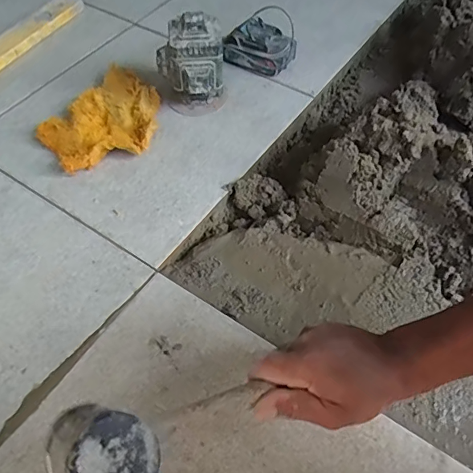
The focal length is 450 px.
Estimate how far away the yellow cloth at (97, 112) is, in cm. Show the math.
Edges: (59, 164), (154, 86)
True size ≈ 18.9 cm
Size in the image = √((154 − 59)² + (164 − 86)²) = 123 px
Distance from the camera = focal length × true size ÷ size in the image = 450 × 18.9 ÷ 123 = 69.1 cm
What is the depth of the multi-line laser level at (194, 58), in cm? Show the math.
Edges: (189, 11), (189, 104)
True size ≈ 14.3 cm
Size in the image = 104 − 11 = 93 px
Distance from the camera = focal length × true size ÷ size in the image = 450 × 14.3 ÷ 93 = 69.2 cm
